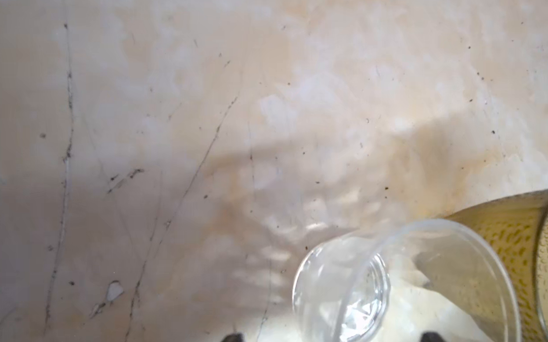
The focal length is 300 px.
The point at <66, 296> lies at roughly 13.6 centimetres from the camera.
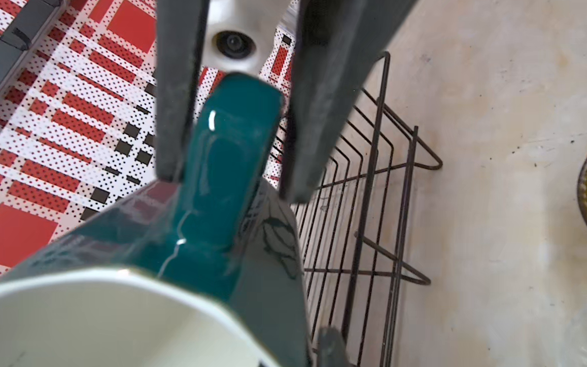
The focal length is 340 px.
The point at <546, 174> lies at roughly 26.2 centimetres from the camera.
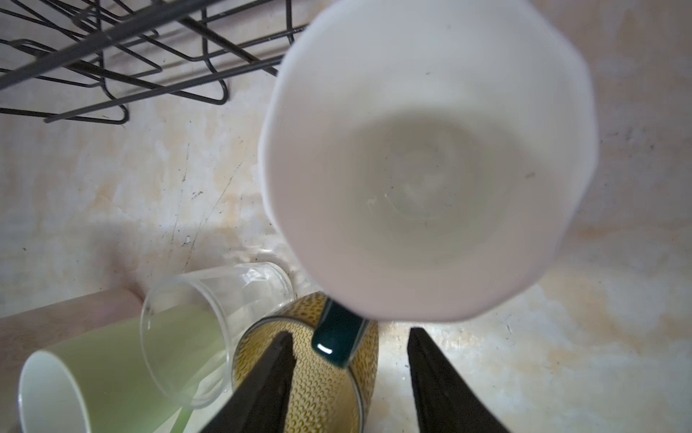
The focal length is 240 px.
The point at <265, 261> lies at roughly 21.5 centimetres from the camera.
